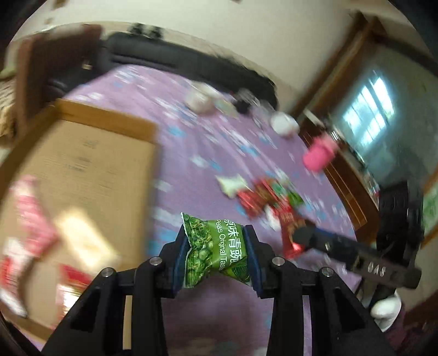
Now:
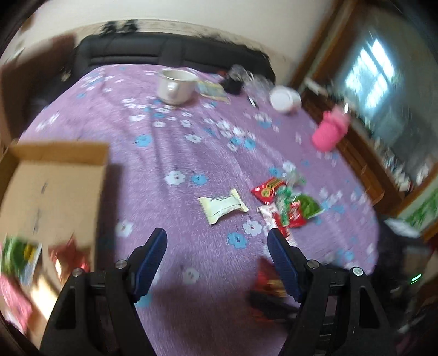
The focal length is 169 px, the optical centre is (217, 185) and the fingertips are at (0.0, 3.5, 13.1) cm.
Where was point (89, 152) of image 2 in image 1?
[139, 128]
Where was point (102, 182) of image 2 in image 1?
[151, 154]
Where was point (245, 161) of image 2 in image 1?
[249, 163]
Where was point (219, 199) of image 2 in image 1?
[233, 180]
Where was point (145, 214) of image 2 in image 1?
[180, 181]
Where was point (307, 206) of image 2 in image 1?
[294, 199]
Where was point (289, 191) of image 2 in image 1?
[280, 187]
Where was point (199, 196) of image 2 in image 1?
[218, 178]
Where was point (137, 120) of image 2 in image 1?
[170, 116]
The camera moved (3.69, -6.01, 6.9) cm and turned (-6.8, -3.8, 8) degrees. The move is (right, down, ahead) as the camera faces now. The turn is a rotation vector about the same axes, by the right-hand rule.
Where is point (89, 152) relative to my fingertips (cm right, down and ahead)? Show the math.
In image 1: (139, 128)
Lens distortion: too large to triangulate
Depth ~ 16.0 cm
Right of the camera ~ -15.7 cm
Down from the camera ~ -4.0 cm
Offset = (right, down, depth) - fingertips = (-15.7, -4.0, 16.0) - (0.0, 3.5, 13.1) = (-15.7, -7.5, 2.9) cm
Is that point where the fingertips would close? no
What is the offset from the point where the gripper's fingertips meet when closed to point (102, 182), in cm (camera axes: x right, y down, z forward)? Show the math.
In image 1: (151, 154)
Lens distortion: too large to triangulate
Depth ~ 13.5 cm
Right of the camera ~ -11.0 cm
Down from the camera ~ -0.2 cm
Offset = (right, down, depth) - fingertips = (-11.0, -0.2, 13.5) - (0.0, 3.5, 13.1) = (-11.0, -3.7, 0.4) cm
Is that point where the fingertips would close? no
